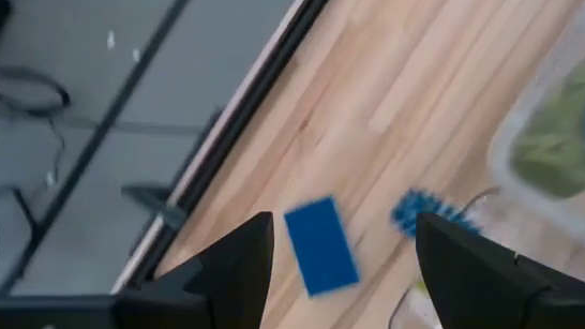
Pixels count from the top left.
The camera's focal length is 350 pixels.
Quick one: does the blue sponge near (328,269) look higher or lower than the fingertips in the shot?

lower

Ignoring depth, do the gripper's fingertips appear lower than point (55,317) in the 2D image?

no

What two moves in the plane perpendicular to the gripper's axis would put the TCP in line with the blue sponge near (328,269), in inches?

0.1 to the right / 7.5 down

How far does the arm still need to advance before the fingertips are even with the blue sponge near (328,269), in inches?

9.5

